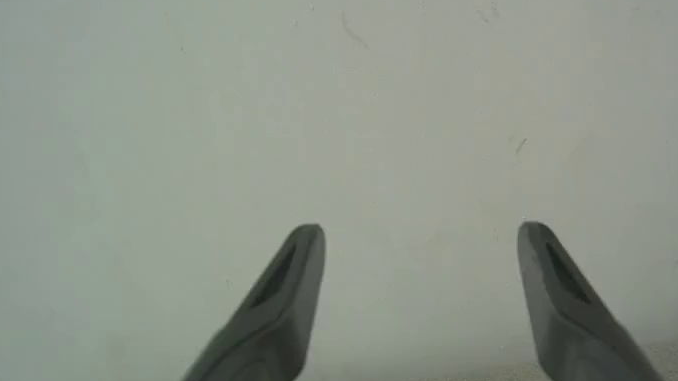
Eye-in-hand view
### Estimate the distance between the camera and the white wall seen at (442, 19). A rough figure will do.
about 0.35 metres

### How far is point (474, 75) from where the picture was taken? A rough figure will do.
about 0.36 metres

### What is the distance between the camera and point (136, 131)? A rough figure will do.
about 0.40 metres

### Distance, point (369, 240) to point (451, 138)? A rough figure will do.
about 0.11 metres

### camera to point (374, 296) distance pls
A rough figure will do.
about 0.45 metres

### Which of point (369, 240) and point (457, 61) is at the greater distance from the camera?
point (369, 240)

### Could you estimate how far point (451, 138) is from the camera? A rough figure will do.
about 0.38 metres

